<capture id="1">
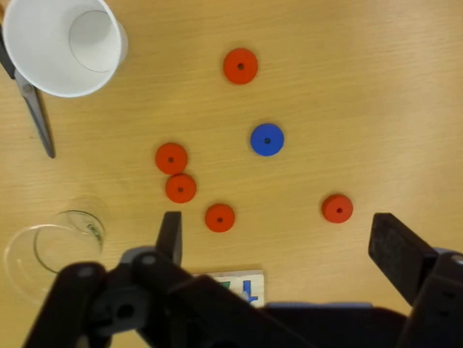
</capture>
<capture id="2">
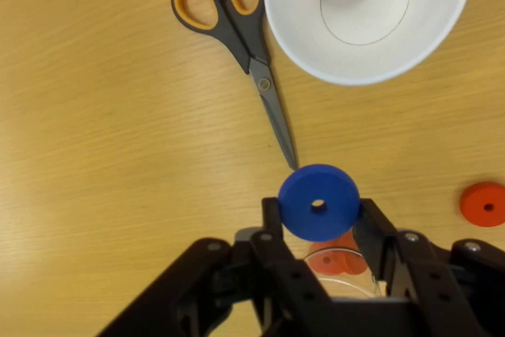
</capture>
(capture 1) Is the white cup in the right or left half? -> left
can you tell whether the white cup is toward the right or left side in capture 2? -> right
